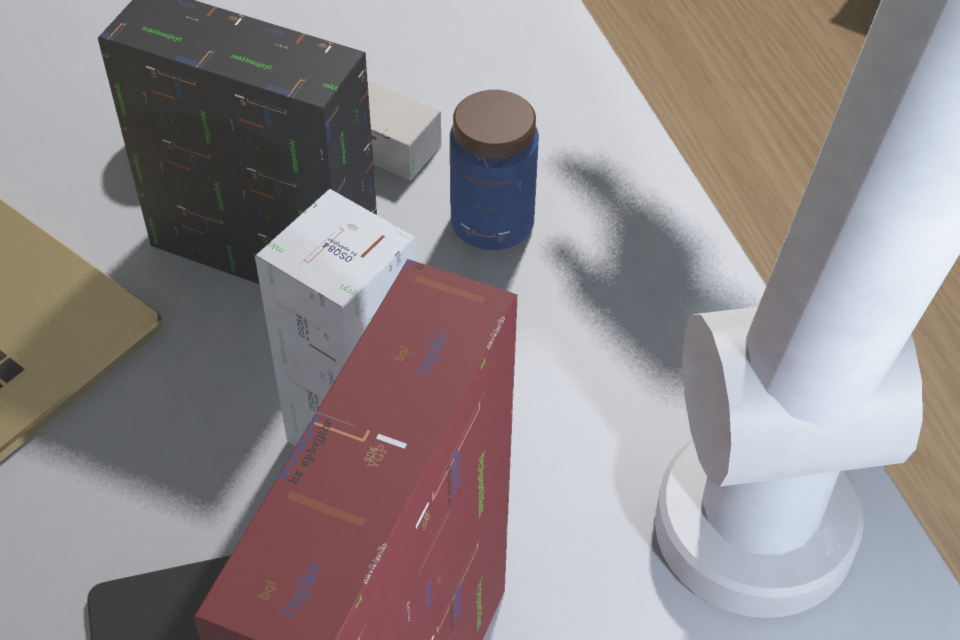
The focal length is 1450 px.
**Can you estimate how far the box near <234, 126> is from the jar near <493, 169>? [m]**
0.190 metres

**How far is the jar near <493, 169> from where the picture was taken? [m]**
1.038 metres

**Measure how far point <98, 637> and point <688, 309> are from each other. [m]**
0.477 metres

